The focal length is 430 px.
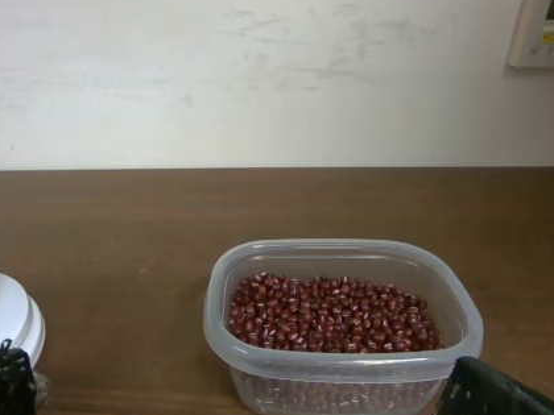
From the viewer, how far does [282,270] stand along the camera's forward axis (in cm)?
32.0

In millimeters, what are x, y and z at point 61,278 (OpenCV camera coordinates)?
(-206, 68, 393)

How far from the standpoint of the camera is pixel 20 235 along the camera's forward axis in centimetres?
45.6

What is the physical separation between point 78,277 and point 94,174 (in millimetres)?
248

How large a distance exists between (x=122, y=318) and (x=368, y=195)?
0.340 m

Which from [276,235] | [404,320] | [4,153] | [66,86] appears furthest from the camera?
[4,153]

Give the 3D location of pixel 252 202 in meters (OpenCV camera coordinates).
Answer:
(-0.031, -0.006, 0.538)

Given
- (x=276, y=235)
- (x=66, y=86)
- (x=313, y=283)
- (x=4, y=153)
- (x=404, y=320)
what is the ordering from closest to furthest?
(x=404, y=320), (x=313, y=283), (x=276, y=235), (x=66, y=86), (x=4, y=153)

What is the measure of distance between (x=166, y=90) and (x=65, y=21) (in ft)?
0.488

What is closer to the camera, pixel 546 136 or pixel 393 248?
pixel 393 248

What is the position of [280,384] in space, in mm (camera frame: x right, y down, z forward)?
(2, 100, 241)

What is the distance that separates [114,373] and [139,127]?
38.3 centimetres

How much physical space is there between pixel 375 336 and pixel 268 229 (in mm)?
224

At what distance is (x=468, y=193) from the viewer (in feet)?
1.872

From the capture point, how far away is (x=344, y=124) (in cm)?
60.8

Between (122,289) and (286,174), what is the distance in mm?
304

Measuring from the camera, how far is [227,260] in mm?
299

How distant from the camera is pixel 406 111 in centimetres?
60.4

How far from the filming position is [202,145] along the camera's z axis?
61.1cm

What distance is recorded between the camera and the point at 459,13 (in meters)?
0.548

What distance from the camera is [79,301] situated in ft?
1.200

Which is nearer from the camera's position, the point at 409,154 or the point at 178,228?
the point at 178,228
